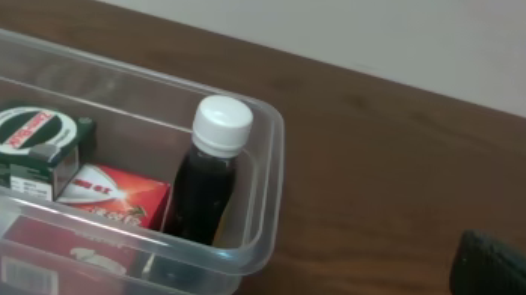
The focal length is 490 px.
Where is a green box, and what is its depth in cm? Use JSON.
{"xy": [24, 149], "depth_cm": 27.7}
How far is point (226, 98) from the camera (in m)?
0.26
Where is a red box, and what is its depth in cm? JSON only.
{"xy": [112, 193], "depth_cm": 29.1}
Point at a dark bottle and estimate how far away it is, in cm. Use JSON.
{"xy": [222, 119], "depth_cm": 24.7}
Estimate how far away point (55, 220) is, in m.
0.20
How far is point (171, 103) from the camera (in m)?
0.31
